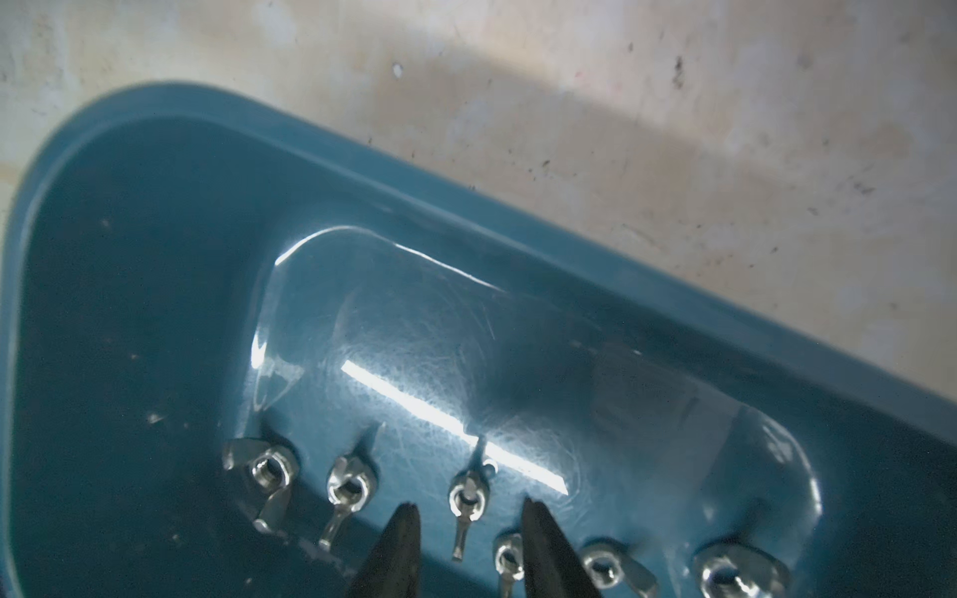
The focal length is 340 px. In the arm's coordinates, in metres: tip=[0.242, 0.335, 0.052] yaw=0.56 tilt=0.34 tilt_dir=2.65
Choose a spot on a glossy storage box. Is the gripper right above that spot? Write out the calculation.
Glossy storage box: at (254, 283)
Spot straight below the gripper: (502, 436)
Error right in the picture ≈ -0.092 m
Error up in the picture ≈ 0.055 m
Picture right, in the arm's axes = (cos(yaw), sin(yaw)) = (cos(0.56), sin(0.56)) = (0.847, 0.531)
Picture up, in the arm's axes = (-sin(yaw), cos(yaw)) = (-0.531, 0.847)
Move = error right × picture right + error up × picture up = -0.092 × (0.847, 0.531) + 0.055 × (-0.531, 0.847) = (-0.107, -0.002) m
Target = tip + move = (0.242, 0.335) + (-0.107, -0.002) = (0.135, 0.333) m
Distance to move = √((-0.107)² + (-0.002)²) = 0.107 m
Lined up (within 0.02 m)? 0.107 ≥ 0.02, so no
